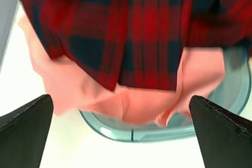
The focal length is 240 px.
**Question:** How far must the fingertips go to be at the skirt near (x=156, y=2)?
1. 373 mm
2. 172 mm
3. 805 mm
4. 1741 mm
**Answer:** 2. 172 mm

